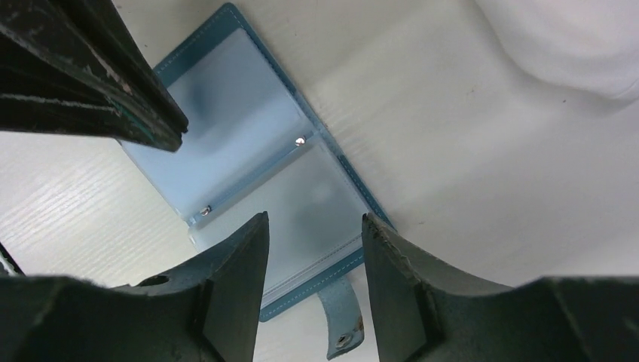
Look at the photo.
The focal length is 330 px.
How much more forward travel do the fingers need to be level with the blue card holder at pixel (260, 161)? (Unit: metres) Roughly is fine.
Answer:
0.04 meters
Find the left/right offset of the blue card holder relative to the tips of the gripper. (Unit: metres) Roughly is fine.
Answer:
0.03 meters to the left
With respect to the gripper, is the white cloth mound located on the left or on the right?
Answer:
Right
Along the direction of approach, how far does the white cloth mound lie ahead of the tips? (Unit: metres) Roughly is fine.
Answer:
0.04 meters
